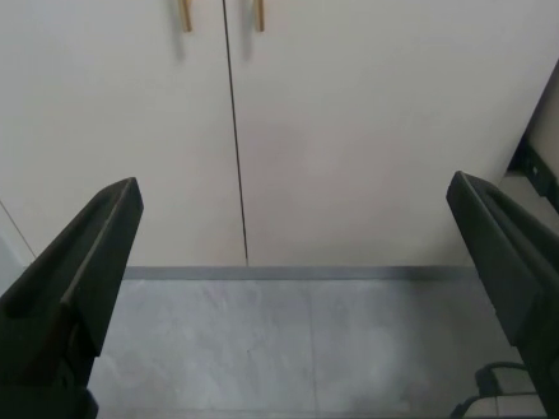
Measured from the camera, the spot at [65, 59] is 49.6 cm away.
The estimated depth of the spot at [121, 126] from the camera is 56.5 cm.
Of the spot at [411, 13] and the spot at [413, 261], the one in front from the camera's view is the spot at [411, 13].
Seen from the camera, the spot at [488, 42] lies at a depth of 50.0 cm.
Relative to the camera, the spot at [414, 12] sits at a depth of 47.1 cm.
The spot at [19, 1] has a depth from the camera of 44.7 cm.
